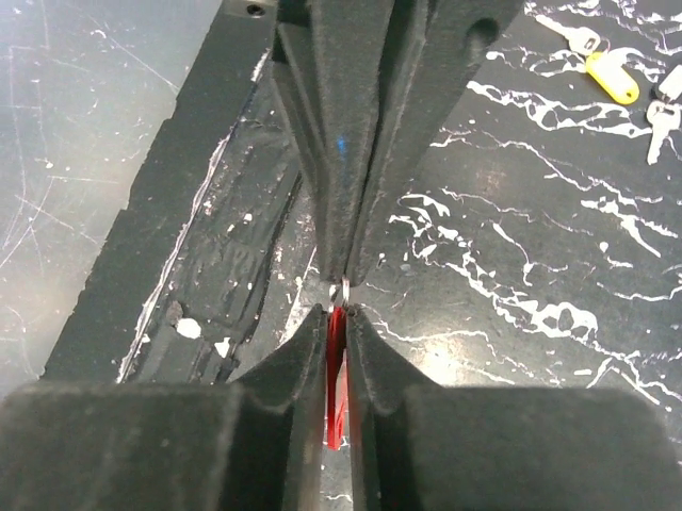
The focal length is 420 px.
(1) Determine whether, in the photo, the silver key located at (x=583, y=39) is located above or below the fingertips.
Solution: above
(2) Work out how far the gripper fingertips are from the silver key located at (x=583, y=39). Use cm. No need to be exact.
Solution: 34
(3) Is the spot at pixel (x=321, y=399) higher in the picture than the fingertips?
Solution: no
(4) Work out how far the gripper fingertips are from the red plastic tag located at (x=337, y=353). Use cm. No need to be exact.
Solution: 2
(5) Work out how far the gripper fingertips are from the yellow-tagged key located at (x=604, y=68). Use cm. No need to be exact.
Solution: 32
